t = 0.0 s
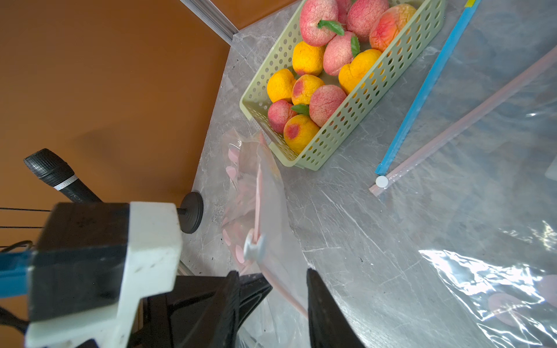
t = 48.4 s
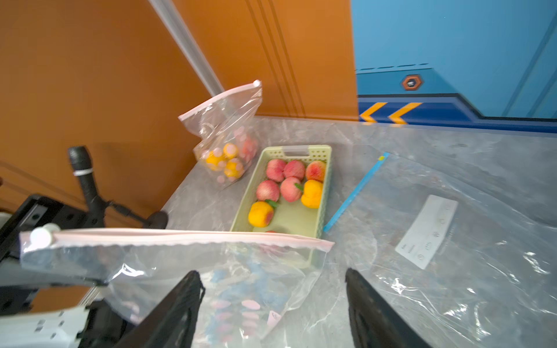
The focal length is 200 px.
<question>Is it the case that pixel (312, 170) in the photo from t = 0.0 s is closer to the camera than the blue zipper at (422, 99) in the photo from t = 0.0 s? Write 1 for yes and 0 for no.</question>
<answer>0</answer>
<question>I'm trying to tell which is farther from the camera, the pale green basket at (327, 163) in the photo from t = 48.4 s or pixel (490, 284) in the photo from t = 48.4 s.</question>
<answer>the pale green basket at (327, 163) in the photo from t = 48.4 s</answer>
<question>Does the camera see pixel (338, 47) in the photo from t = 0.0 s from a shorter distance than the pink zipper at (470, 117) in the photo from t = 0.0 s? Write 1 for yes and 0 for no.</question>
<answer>0</answer>
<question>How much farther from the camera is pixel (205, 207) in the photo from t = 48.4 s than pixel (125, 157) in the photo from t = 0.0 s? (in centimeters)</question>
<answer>16.4 centimeters</answer>
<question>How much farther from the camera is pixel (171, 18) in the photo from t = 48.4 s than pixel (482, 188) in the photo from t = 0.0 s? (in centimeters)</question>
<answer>48.3 centimeters</answer>
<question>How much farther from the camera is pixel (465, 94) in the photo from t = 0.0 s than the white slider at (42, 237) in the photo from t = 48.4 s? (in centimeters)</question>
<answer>8.2 centimeters</answer>
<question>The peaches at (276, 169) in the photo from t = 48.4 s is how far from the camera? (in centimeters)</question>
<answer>57.9 centimeters</answer>
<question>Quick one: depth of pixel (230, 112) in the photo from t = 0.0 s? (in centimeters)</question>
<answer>57.6 centimeters</answer>
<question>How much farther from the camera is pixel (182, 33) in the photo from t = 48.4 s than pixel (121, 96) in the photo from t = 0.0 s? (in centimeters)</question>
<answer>23.7 centimeters</answer>
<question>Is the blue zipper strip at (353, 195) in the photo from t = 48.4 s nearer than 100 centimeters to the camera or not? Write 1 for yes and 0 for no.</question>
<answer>1</answer>
